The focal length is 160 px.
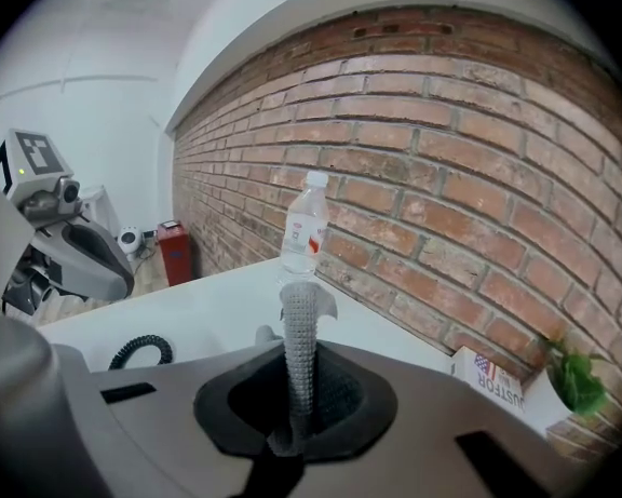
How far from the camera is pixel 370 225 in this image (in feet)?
1.016

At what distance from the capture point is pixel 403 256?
0.280 m

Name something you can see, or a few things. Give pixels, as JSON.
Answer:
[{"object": "coiled cord", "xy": [138, 353]}]

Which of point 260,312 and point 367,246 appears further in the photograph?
point 367,246

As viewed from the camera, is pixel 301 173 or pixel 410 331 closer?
pixel 410 331

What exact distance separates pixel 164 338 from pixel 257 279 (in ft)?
0.689

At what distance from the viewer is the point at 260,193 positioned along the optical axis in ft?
1.647

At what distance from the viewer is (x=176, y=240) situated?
90.1 centimetres

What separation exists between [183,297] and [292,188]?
0.354 meters

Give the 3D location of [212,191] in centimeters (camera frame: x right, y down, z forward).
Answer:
(-51.4, -30.8, 75.3)

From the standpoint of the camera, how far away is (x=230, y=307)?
0.815 ft

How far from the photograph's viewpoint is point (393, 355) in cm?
22.7

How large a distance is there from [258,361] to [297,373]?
0.94 inches

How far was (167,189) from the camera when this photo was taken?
1.636 meters

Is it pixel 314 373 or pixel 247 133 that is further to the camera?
pixel 247 133

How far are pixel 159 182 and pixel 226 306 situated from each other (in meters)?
2.403

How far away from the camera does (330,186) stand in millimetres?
349

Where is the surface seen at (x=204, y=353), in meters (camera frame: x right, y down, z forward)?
(-0.136, 0.134, 0.161)
